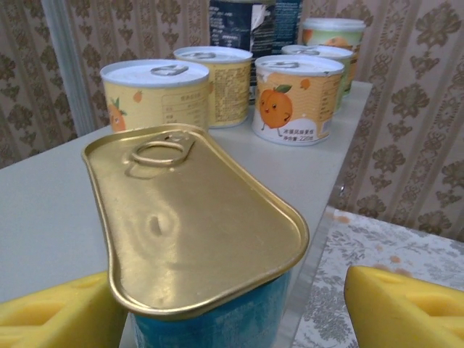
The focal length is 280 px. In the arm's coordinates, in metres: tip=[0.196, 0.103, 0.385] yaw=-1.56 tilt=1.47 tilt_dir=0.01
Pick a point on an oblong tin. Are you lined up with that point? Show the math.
Oblong tin: at (199, 235)
Where the gripper would land, going straight down: (237, 281)
Gap right in the picture ≈ -0.012 m
Gap up in the picture ≈ -0.001 m
Picture right, in the arm's axes = (cos(yaw), sin(yaw)) = (cos(-1.56), sin(-1.56)) = (0.011, -1.000)
Picture up, in the arm's axes = (-sin(yaw), cos(yaw)) = (1.000, 0.011)
Move = gap right × picture right + gap up × picture up = -0.012 × (0.011, -1.000) + (-0.001) × (1.000, 0.011) = (-0.001, 0.012) m
New position = tip + move = (0.196, 0.103) + (-0.001, 0.012) = (0.195, 0.115) m
Distance to move = √((-0.001)² + 0.012²) = 0.012 m
Lined up (within 0.02 m)? 0.012 < 0.02, so yes
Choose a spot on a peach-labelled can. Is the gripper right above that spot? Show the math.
Peach-labelled can: at (148, 92)
Where the gripper would land, going straight down: (237, 281)
Gap right in the picture ≈ -0.055 m
Gap up in the picture ≈ 0.120 m
Picture right, in the arm's axes = (cos(yaw), sin(yaw)) = (cos(-1.56), sin(-1.56)) = (0.011, -1.000)
Picture up, in the arm's axes = (-sin(yaw), cos(yaw)) = (1.000, 0.011)
Move = gap right × picture right + gap up × picture up = -0.055 × (0.011, -1.000) + 0.120 × (1.000, 0.011) = (0.119, 0.056) m
New position = tip + move = (0.196, 0.103) + (0.119, 0.056) = (0.315, 0.159) m
Distance to move = √(0.119² + 0.056²) = 0.132 m
Lined up (within 0.02 m)? 0.132 ≥ 0.02, so no
